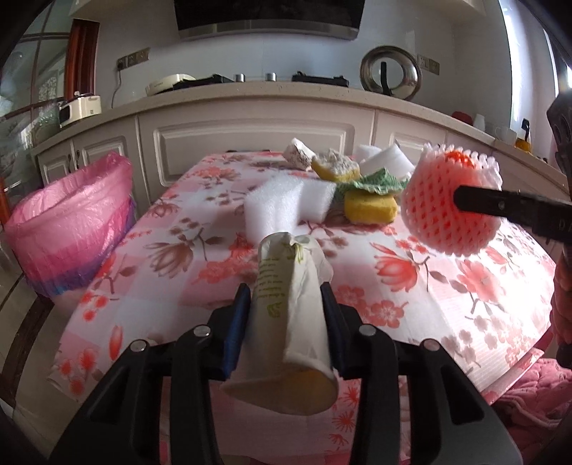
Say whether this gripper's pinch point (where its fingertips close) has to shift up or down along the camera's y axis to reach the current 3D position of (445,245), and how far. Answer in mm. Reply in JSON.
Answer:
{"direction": "up", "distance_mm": 27}

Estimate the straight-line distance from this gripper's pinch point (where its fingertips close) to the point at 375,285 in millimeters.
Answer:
95

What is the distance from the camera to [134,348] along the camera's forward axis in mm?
61

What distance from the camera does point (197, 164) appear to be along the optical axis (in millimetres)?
476

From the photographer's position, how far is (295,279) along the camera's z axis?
98 mm

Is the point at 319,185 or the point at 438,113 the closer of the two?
the point at 319,185

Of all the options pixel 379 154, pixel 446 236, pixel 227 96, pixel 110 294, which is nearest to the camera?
pixel 446 236

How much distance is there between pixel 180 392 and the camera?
0.046 meters

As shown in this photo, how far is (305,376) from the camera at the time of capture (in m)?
0.065

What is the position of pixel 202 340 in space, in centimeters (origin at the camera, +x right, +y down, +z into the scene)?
(-3.0, 3.8, 7.0)

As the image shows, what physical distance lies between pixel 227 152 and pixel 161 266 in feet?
1.619

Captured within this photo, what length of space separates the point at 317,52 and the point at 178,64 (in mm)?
751

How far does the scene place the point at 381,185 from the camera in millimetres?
287

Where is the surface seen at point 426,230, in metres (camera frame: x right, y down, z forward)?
(0.105, -0.003, 0.141)

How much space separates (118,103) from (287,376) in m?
1.583

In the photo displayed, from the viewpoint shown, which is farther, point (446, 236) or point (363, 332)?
point (446, 236)

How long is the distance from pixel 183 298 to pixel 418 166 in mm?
213

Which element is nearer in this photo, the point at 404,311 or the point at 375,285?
the point at 404,311

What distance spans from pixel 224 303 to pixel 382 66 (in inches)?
38.52

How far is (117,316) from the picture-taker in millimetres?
136

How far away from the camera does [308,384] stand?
0.065m

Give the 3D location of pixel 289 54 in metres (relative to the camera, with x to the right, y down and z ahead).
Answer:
(0.021, -0.924, 0.848)

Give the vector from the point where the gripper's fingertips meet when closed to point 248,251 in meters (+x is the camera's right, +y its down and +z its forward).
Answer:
(-0.036, -0.019, 0.087)

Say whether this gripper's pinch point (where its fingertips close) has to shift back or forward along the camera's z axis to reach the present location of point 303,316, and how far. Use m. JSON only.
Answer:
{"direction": "back", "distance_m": 0.047}

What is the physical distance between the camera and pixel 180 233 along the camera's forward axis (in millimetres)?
239

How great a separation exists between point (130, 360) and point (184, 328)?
8.9 centimetres

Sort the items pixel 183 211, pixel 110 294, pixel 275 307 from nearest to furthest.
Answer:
pixel 275 307
pixel 110 294
pixel 183 211
